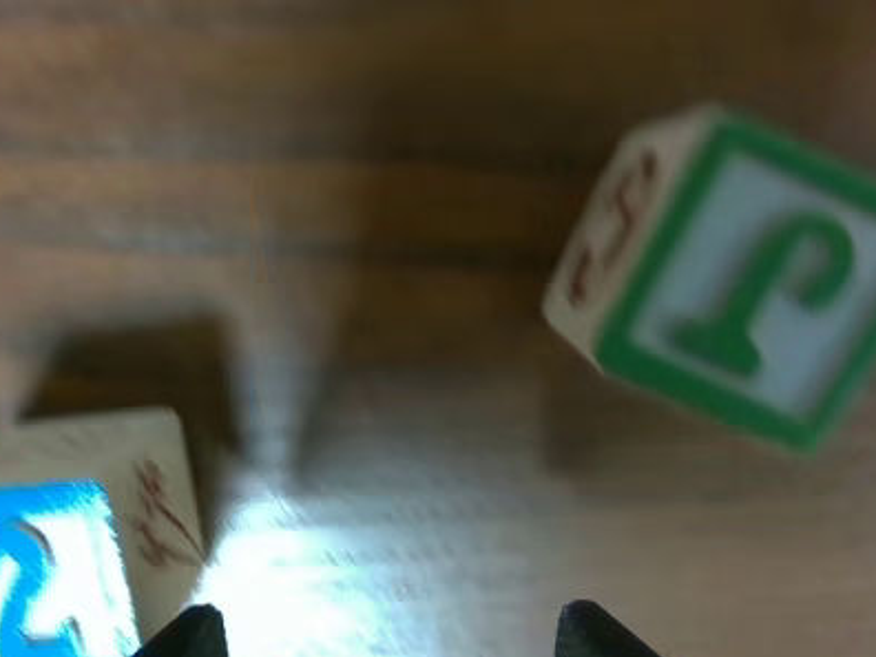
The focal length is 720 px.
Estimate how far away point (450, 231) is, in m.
0.11
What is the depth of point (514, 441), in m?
0.12
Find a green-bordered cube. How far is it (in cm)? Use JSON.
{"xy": [748, 266], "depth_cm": 7.7}
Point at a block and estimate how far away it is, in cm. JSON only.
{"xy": [45, 534], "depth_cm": 8.9}
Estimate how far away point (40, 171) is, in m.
0.11
